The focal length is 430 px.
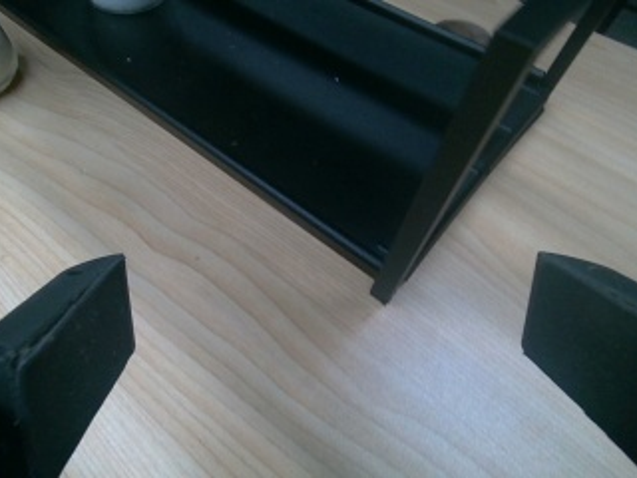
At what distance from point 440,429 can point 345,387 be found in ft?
0.133

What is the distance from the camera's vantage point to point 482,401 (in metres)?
0.185

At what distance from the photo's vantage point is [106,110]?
251 mm

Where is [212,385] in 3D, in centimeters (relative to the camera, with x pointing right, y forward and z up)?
(-4.4, 17.4, -6.0)

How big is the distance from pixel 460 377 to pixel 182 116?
0.208m

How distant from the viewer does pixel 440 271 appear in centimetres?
21.5

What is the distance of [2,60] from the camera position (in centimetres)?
23.7

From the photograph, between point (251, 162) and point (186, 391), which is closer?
point (186, 391)

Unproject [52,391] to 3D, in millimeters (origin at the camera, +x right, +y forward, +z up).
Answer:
(-38, 58, -22)

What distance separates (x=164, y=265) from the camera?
0.651ft

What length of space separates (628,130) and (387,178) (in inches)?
6.71

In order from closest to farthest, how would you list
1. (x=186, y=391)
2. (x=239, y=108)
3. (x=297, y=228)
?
(x=186, y=391)
(x=297, y=228)
(x=239, y=108)

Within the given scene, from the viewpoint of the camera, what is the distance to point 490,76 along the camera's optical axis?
10.9cm

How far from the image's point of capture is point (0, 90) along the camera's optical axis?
0.801ft

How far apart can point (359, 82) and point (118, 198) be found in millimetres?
172

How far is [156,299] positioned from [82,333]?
0.130 m

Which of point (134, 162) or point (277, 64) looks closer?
point (134, 162)

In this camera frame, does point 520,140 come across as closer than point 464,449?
No

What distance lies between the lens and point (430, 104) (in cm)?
28.7

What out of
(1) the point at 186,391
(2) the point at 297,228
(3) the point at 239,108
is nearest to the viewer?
(1) the point at 186,391

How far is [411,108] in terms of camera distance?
11.14 inches

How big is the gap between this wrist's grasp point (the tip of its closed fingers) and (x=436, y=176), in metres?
0.052

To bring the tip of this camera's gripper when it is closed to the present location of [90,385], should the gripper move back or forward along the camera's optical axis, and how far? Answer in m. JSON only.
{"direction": "back", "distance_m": 0.044}

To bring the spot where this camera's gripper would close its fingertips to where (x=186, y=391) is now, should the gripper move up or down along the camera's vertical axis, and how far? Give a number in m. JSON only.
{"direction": "down", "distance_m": 0.053}

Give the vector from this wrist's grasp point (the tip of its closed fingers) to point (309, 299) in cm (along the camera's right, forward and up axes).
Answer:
(-0.4, 8.6, -1.9)

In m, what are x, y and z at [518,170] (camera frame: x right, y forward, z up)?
(0.116, 0.262, 0.040)
